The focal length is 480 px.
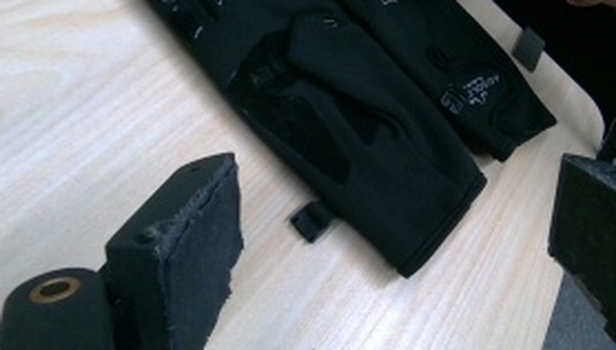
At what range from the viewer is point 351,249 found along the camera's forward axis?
205 millimetres

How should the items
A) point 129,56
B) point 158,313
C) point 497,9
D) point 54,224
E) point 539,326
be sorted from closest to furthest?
1. point 158,313
2. point 54,224
3. point 129,56
4. point 539,326
5. point 497,9

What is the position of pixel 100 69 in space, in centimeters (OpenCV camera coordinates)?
(-8.1, -4.1, 19.5)

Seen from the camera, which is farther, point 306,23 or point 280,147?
point 306,23

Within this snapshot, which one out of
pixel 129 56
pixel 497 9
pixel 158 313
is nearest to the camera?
pixel 158 313

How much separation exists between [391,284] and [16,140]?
15.0 centimetres

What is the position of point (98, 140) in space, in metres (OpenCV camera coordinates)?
(-0.076, -0.013, 0.182)

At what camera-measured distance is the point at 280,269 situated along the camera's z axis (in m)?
0.189

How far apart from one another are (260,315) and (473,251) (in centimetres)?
11.3

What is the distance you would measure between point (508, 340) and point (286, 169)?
0.129 metres

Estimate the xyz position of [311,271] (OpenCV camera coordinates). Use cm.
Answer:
(0.2, 3.8, 19.4)

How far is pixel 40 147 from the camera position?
0.173 m

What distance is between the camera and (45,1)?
0.198 m

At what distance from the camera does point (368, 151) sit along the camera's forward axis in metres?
0.218

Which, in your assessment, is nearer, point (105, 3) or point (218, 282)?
point (218, 282)

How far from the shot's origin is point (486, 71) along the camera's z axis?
0.276m

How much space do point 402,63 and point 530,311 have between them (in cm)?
14.2

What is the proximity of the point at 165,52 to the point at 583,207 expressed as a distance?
7.00 inches

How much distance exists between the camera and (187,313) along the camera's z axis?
7.4cm

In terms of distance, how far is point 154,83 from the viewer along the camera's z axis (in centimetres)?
20.2

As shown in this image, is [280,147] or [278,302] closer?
[278,302]

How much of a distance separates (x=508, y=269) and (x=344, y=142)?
0.107 metres

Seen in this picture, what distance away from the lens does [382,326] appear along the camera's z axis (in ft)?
0.641
